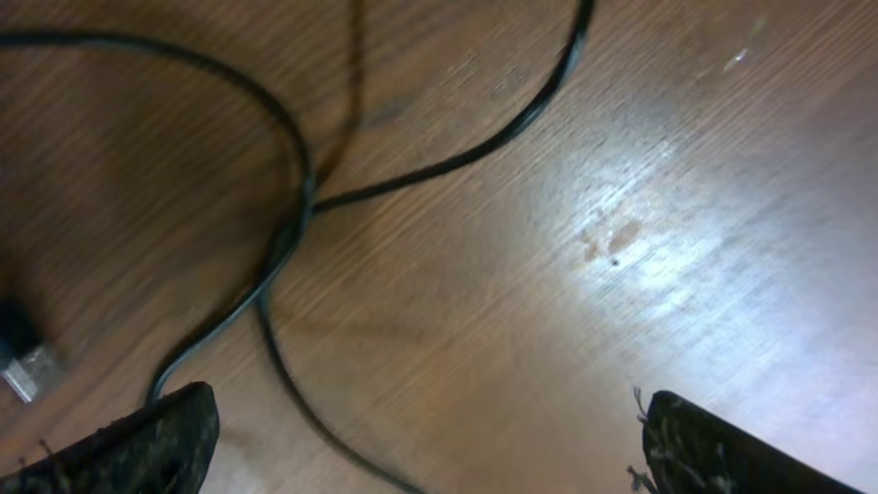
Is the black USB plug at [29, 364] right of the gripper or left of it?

It's left for the black USB plug at [29, 364].

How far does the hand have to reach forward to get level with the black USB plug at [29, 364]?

Roughly 1.6 in ahead of the tips.

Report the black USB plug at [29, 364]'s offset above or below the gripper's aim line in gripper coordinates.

Move the gripper 0.9 in down.

